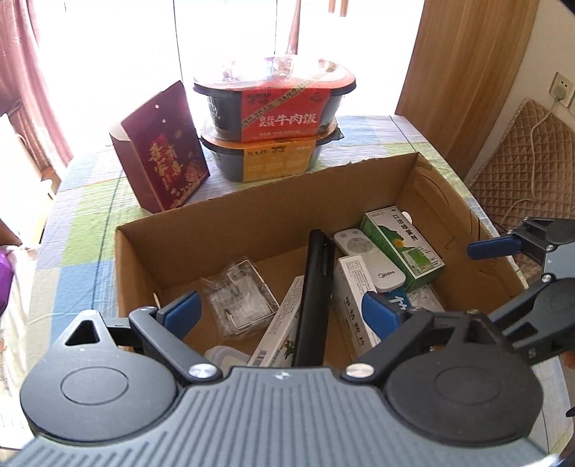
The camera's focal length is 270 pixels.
**How much farther than the spot at pixel column 262, row 454 is the spot at pixel column 362, row 294 from the camera in m? Just the number.**
0.203

**For this image, determine the depth of the spot at pixel column 179, row 33. [m] Just the number.**
1.095

**the depth at the spot at pixel column 348, row 4 in m? Just the number.**
0.596

**Camera-to-spot at pixel column 123, row 365 range in m? Just the number.**
0.056

**Please report the distance between the lens and the spot at pixel column 177, row 48. [m] Just the number.**
1.127

